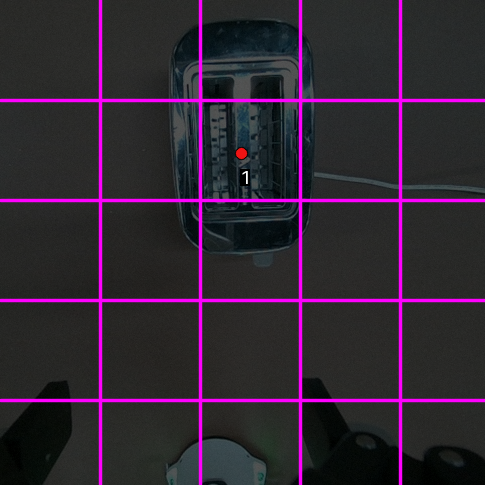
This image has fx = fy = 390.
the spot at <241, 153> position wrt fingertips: right: 46 mm, then up: 127 mm, then forward: 274 mm
